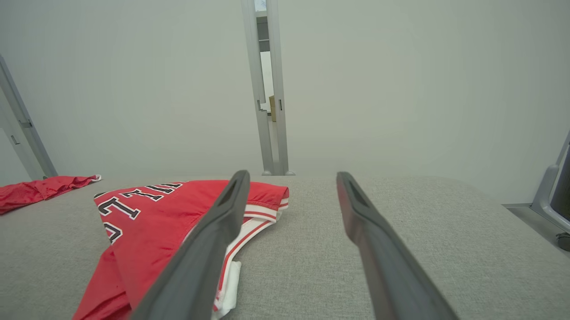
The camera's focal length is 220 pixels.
> If I'm looking through this camera, how far away is the spot at pixel column 72, row 295, in centimeters? Just the number.
24.6
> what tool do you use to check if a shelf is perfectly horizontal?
a spirit level
> How far away does the garment located at column 160, row 214 sit from the point where this was shot, in centimeters? Just the number.
26.7
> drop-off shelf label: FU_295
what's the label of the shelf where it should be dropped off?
The drop-off shelf label is FU_295.
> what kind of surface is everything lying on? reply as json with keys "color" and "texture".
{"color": "grey", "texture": "fabric-like"}
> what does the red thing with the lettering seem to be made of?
It seems to be made of soft cloth, like a sports jersey.
> Which one's nearer, the spot at pixel column 97, row 55 or the spot at pixel column 81, row 190?
spot at pixel column 81, row 190
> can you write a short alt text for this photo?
Two gripper fingers reach out over a grey surface with red fabric lying on the left.
